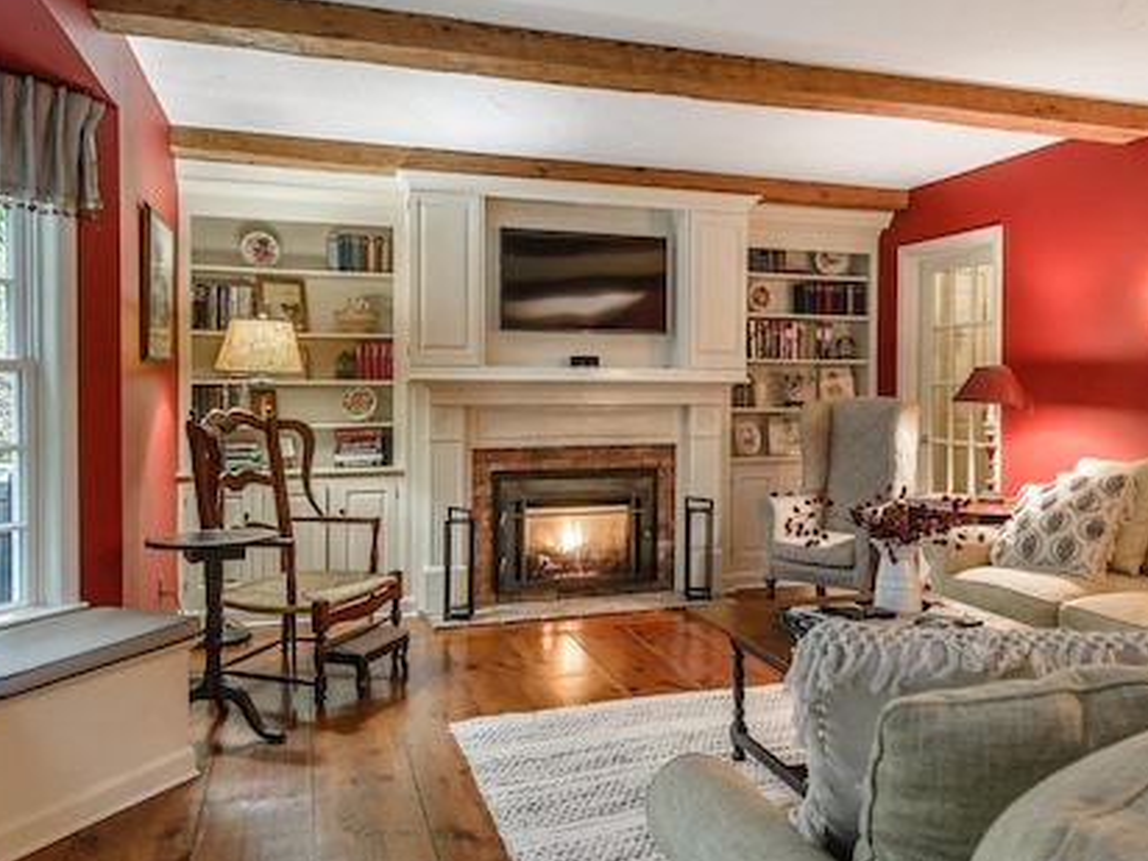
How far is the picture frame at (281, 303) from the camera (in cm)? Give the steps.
Opposite edges: (297, 277), (297, 330)
Real size ≈ 28.4 cm
Size in pixels = 330 - 277 = 53 px
Focal length ≈ 940 px
Depth = focal length · real size / size in pixels = 940 · 28.4 / 53 = 503.7 cm
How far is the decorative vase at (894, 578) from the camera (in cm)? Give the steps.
Opposite edges: (897, 543), (897, 615)
Real size ≈ 21.4 cm
Size in pixels = 615 - 543 = 72 px
Depth = focal length · real size / size in pixels = 940 · 21.4 / 72 = 279.4 cm
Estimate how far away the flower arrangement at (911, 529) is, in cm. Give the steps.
Opposite edges: (866, 536), (969, 499)
Real size ≈ 32.2 cm
Size in pixels = √((969 - 866)² + (536 - 499)²) = 109 px
Depth = focal length · real size / size in pixels = 940 · 32.2 / 109 = 277.7 cm
